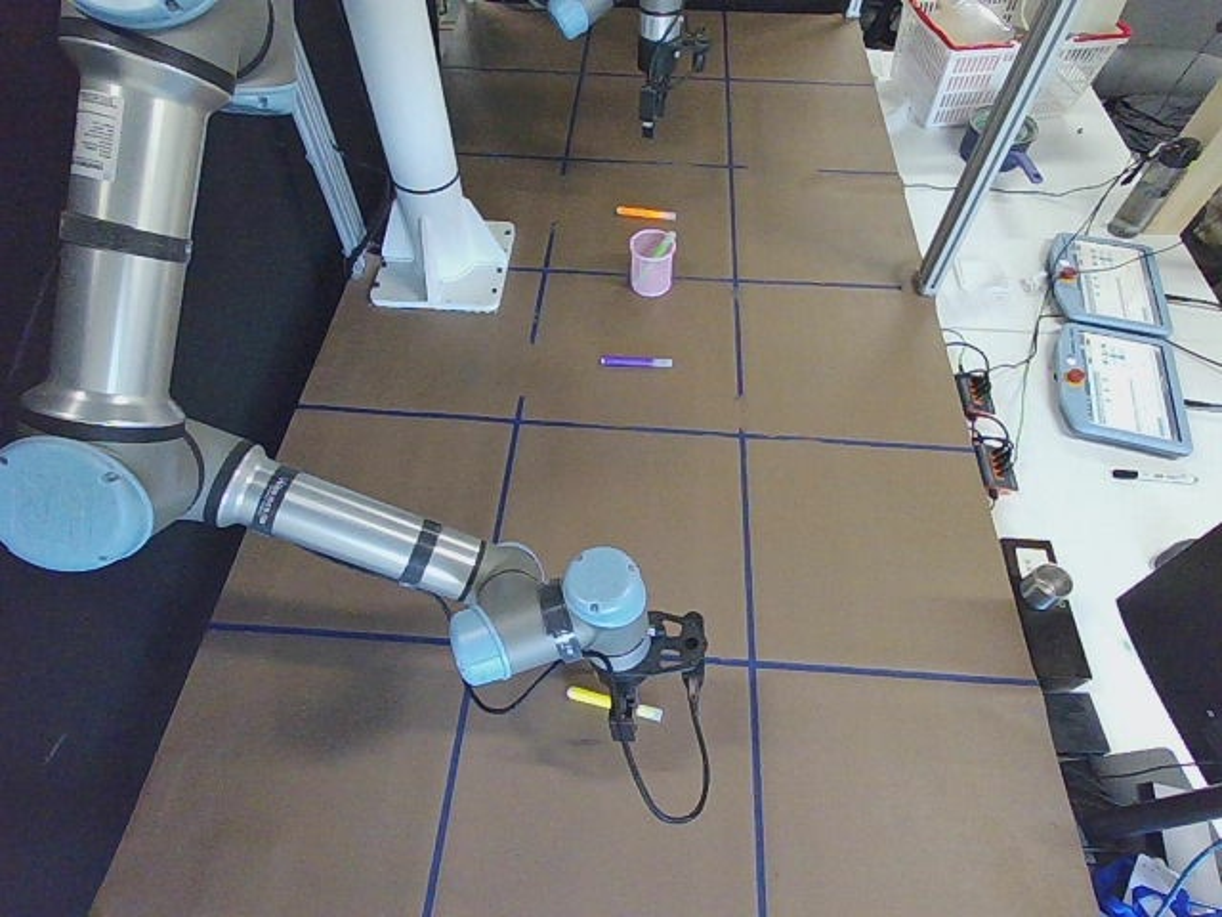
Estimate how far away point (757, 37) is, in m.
2.064
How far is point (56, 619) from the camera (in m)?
0.856
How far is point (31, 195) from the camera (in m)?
0.748
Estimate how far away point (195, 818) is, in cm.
89.4
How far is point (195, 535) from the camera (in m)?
1.156
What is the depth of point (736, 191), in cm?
163.5
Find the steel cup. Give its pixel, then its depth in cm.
(1045, 585), 108.2 cm
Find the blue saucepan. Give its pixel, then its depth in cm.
(1022, 159), 176.5 cm
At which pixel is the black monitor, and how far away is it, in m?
(1173, 616), 0.911 m
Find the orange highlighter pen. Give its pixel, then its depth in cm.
(631, 211), 158.4 cm
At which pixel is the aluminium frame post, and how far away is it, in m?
(980, 188), 1.233 m
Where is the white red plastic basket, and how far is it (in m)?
(951, 62), 1.812 m
